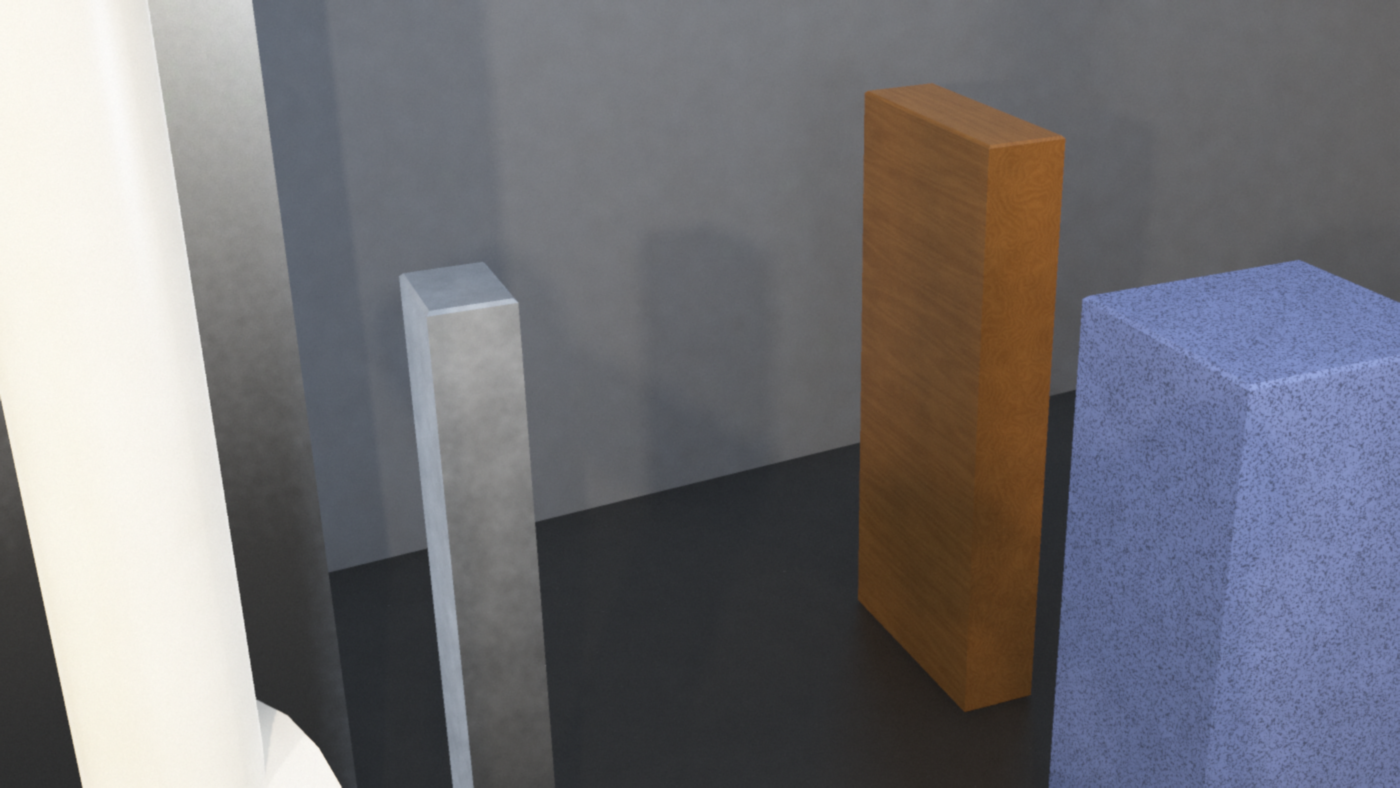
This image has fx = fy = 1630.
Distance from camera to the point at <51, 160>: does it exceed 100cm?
no
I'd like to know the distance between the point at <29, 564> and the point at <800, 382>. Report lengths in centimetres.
191.8
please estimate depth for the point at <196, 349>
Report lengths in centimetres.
57.2
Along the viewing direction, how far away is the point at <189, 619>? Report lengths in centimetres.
58.8
